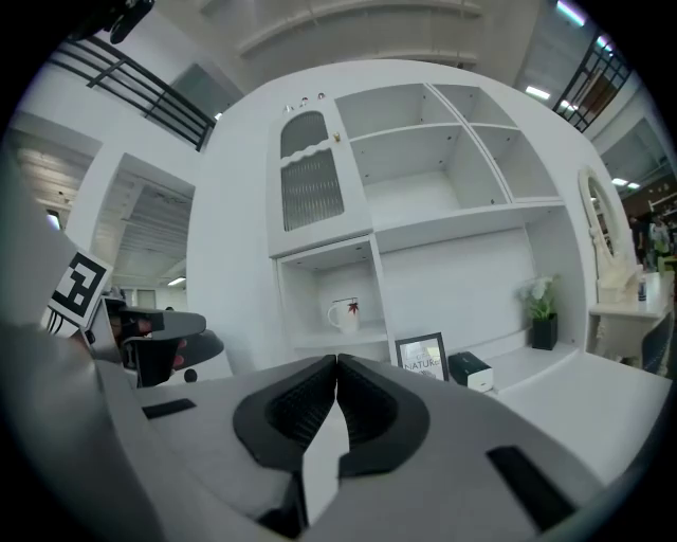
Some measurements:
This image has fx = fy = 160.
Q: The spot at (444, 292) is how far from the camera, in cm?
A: 53.3 cm
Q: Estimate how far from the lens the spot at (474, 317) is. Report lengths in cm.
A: 48.8 cm
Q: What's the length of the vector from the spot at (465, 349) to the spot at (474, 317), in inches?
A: 5.1 in
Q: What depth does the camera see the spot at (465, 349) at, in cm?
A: 47.6 cm
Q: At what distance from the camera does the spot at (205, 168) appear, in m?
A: 1.147 m
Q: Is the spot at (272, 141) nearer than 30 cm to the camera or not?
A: No
